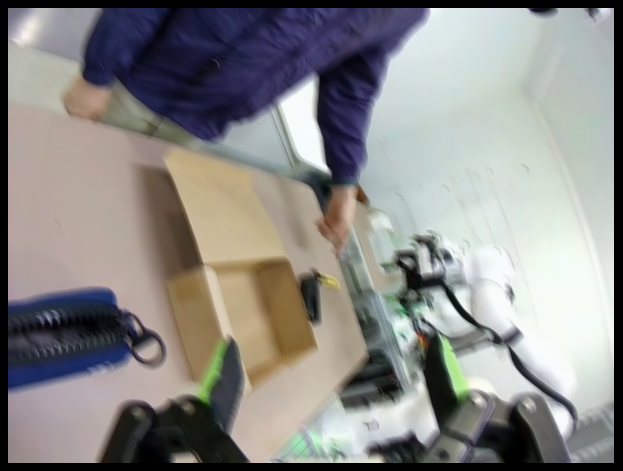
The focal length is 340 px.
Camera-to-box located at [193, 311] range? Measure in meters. The box located at [193, 311] sits about 0.45 m away.
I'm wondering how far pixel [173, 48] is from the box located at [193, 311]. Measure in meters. roughly 0.41 m
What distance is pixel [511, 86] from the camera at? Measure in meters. It's about 2.77 m away.
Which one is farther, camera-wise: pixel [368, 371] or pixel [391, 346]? Pixel [368, 371] is farther.
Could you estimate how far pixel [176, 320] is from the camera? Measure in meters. The camera is 0.47 m from pixel [176, 320].
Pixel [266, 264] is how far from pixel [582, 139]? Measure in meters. That's roughly 3.11 m.
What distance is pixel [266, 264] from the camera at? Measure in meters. About 0.66 m.
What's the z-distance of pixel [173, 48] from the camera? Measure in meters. Somewhere near 0.46 m.
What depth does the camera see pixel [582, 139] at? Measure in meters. 2.27 m from the camera.
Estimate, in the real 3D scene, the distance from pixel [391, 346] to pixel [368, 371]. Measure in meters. About 0.42 m, straight-line.
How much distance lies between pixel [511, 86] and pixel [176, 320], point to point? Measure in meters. Just about 3.58 m.
